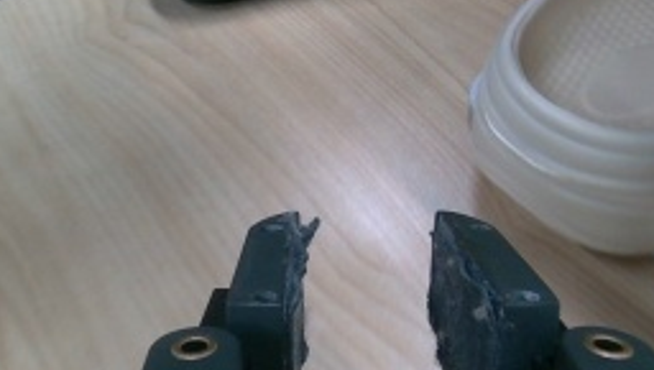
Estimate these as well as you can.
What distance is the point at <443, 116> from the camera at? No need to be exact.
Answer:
approximately 24 centimeters
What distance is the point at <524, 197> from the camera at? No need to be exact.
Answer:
approximately 17 centimeters
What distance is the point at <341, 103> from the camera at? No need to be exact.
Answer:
approximately 25 centimeters
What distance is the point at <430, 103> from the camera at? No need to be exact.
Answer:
approximately 24 centimeters
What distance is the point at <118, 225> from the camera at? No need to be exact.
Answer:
approximately 24 centimeters
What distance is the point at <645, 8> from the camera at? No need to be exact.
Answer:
approximately 19 centimeters
